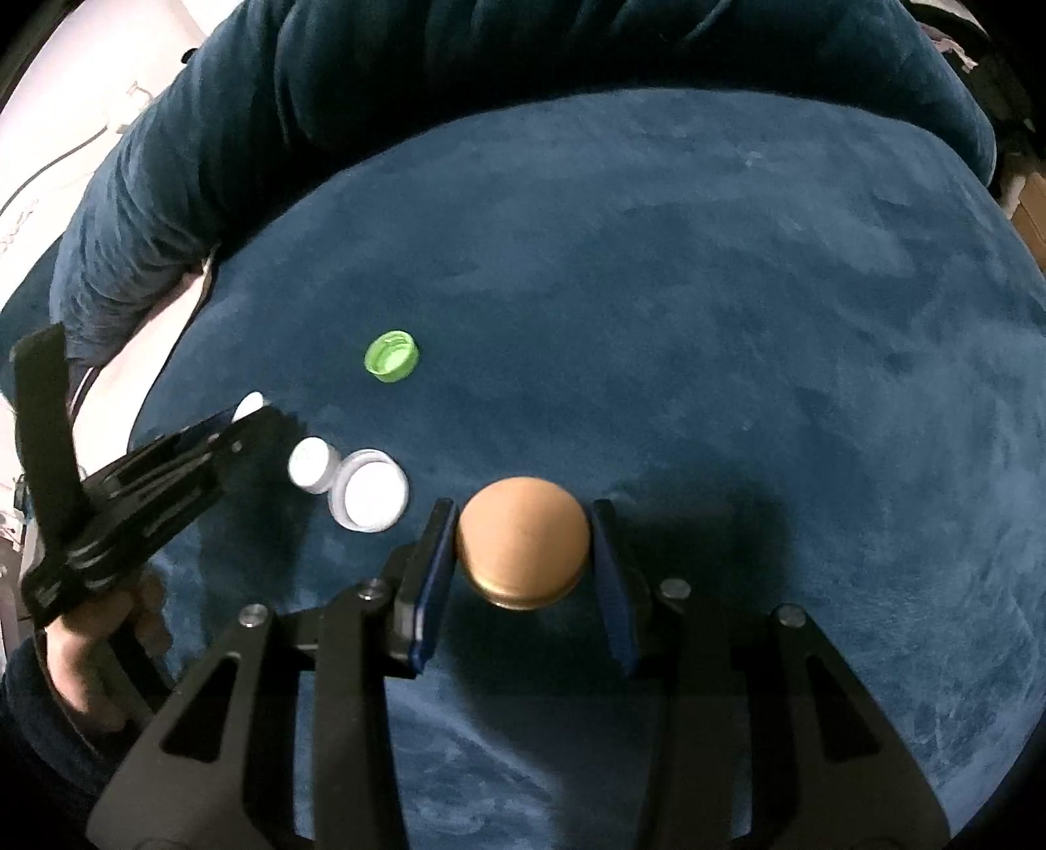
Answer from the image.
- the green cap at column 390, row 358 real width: 1.2 inches.
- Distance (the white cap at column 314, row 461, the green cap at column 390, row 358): 2.8 inches.
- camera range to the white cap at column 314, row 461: 7.7 inches.
